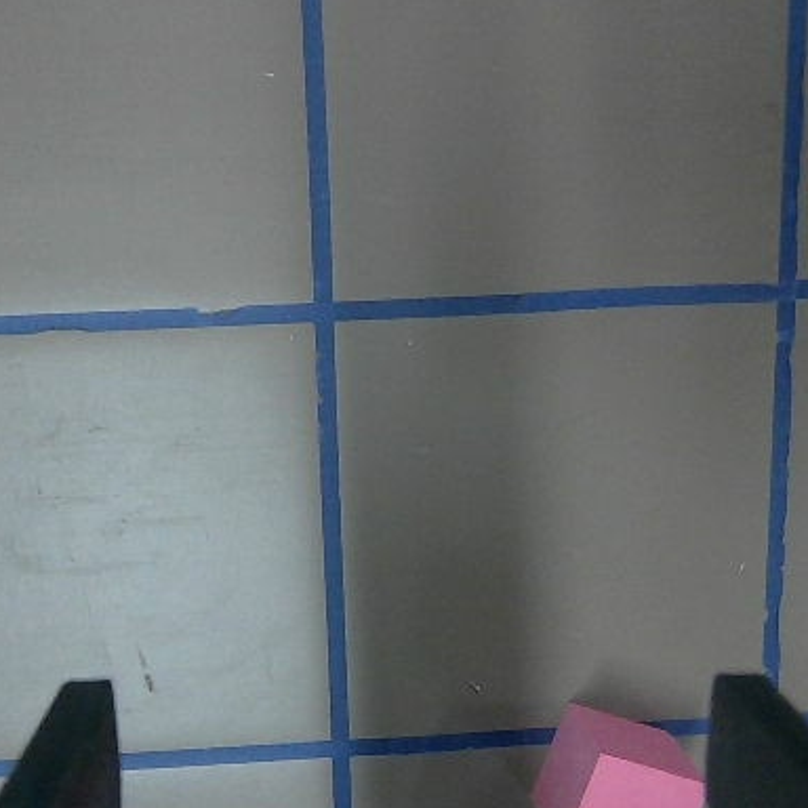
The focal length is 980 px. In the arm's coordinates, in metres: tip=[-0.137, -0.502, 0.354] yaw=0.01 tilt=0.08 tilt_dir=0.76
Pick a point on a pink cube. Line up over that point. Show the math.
Pink cube: pixel (621, 788)
Going straight down, the gripper lands at: (338, 428)
Offset right in the image ~ 0.138 m
Offset up in the image ~ -0.179 m
Image right, in the arm's axes = (cos(yaw), sin(yaw)) = (cos(0.01), sin(0.01)) = (1.000, 0.010)
Image up, in the arm's axes = (-sin(yaw), cos(yaw)) = (-0.010, 1.000)
Move = offset right * image right + offset up * image up = 0.138 * (1.000, 0.010) + (-0.179) * (-0.010, 1.000) = (0.140, -0.178) m
Goal = tip + move = (-0.137, -0.502) + (0.140, -0.178) = (0.003, -0.680) m
Length of the move = sqrt(0.140**2 + (-0.178)**2) = 0.226 m
Lined up already (within 0.02 m)? 0.226 >= 0.02, so no
